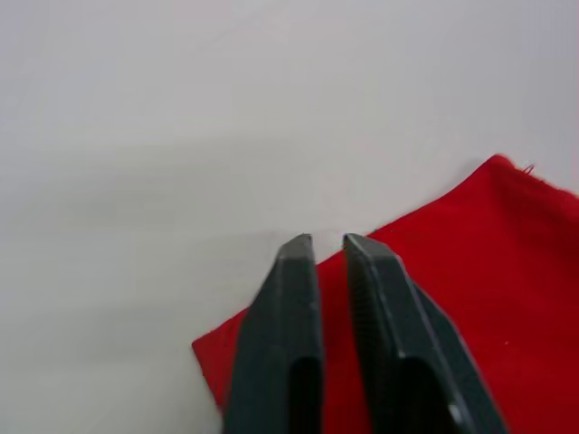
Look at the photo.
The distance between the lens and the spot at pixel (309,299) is 64 millimetres.
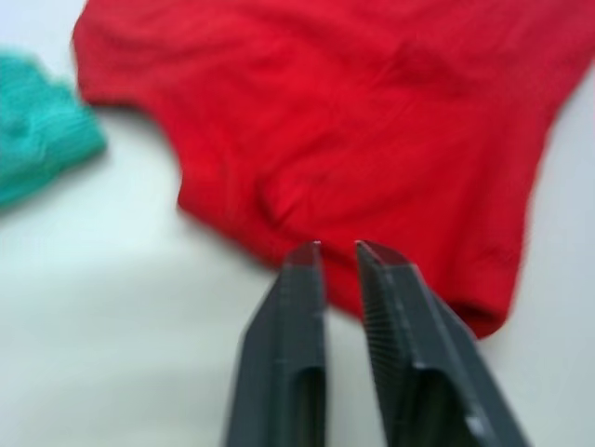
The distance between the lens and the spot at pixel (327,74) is 194 millimetres.
